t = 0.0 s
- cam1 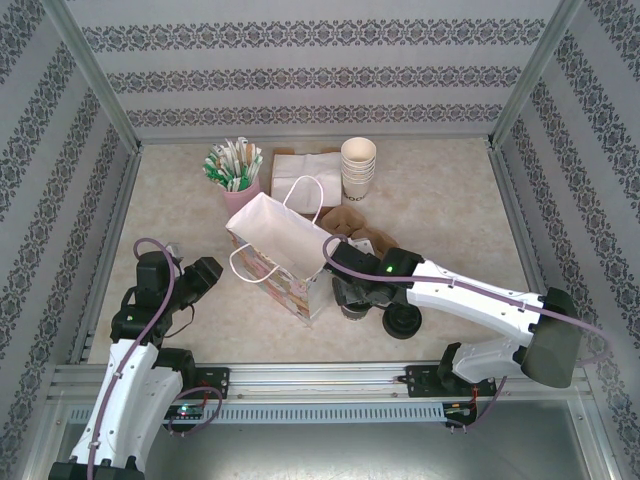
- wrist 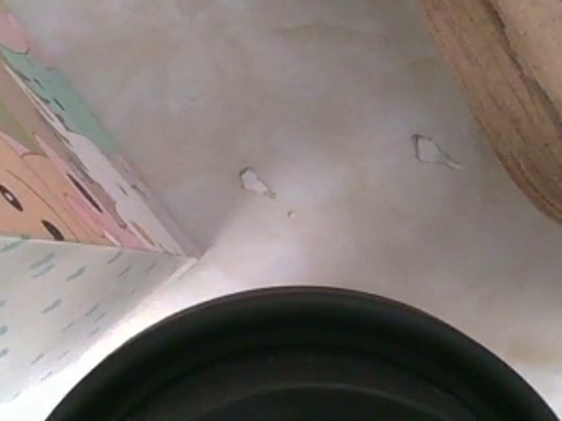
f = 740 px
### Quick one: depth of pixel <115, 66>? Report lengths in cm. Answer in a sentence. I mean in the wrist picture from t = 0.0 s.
Pixel <115, 66> lies at roughly 22.2 cm from the camera.

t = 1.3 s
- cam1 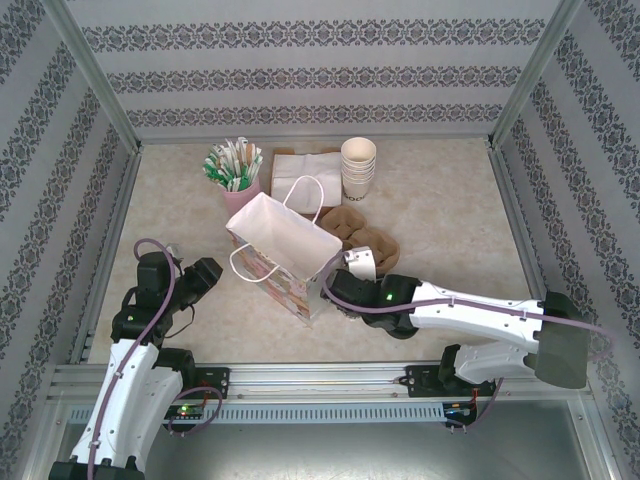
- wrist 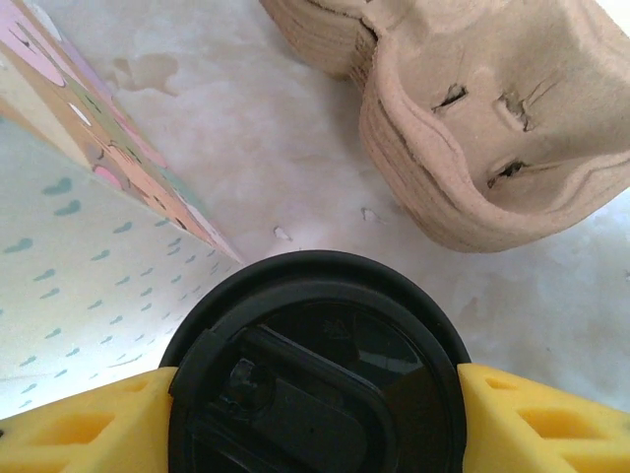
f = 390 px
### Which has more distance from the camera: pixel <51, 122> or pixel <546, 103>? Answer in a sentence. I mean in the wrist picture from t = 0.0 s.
Seen from the camera, of pixel <546, 103> and pixel <51, 122> the further one is pixel <51, 122>.

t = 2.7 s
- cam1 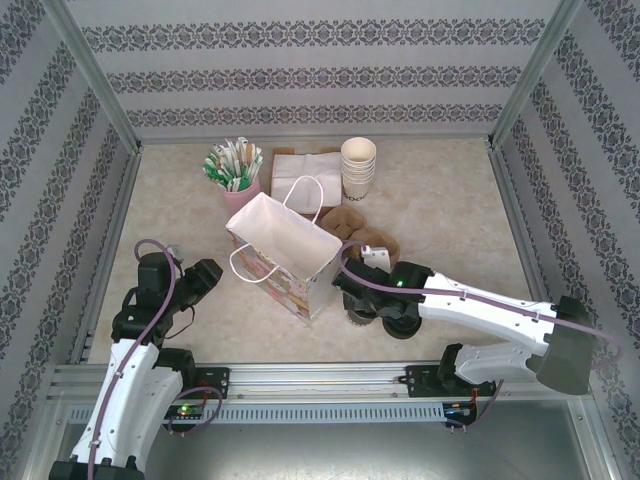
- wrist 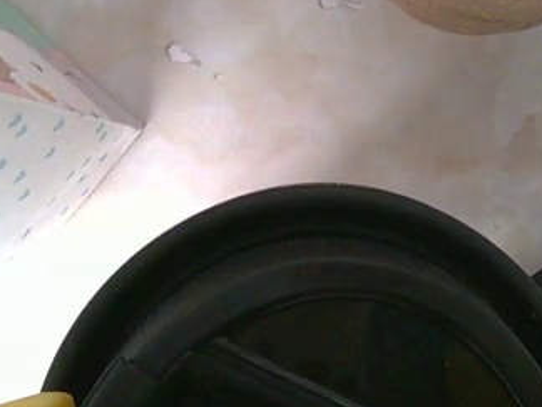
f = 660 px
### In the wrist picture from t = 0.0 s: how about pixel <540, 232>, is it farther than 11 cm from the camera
Yes.

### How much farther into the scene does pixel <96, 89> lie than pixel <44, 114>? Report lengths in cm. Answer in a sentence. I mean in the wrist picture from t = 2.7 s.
With pixel <44, 114> set to zero depth, pixel <96, 89> sits at 6.3 cm.

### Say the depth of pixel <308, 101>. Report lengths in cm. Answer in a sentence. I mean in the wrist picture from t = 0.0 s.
Along the camera's viewing axis, pixel <308, 101> is 21.9 cm out.

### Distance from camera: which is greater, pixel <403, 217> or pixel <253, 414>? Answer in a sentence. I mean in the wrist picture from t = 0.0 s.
Ranking pixel <403, 217> and pixel <253, 414> by depth, the farther comes out as pixel <403, 217>.

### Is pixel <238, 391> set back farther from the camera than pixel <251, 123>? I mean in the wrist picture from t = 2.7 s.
No.

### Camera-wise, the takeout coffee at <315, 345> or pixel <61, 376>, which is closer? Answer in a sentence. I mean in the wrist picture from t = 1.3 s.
Looking at the takeout coffee at <315, 345> and pixel <61, 376>, what sits nearer the lens is the takeout coffee at <315, 345>.

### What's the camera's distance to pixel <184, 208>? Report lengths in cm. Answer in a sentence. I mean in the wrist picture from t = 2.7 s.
The distance between the lens and pixel <184, 208> is 21.5 cm.

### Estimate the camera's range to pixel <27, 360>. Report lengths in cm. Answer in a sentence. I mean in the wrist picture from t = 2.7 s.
Pixel <27, 360> appears at a camera distance of 22.2 cm.

